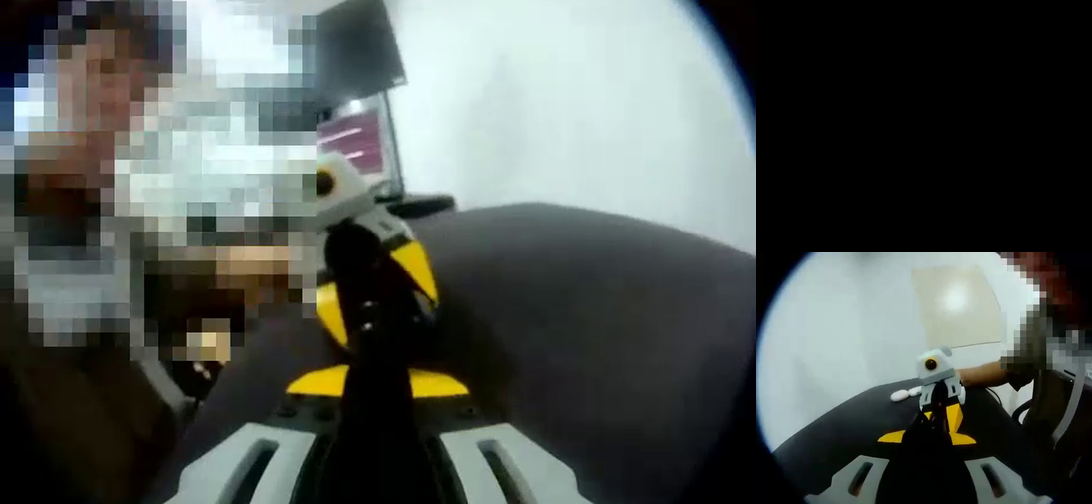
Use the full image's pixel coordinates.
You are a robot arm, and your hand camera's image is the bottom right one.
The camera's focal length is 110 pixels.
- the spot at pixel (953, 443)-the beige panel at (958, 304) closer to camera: The spot at pixel (953, 443)
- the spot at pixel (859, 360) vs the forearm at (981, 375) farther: The spot at pixel (859, 360)
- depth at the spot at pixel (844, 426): 0.22 metres
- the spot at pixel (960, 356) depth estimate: 0.70 metres
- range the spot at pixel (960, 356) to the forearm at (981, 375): 0.42 metres
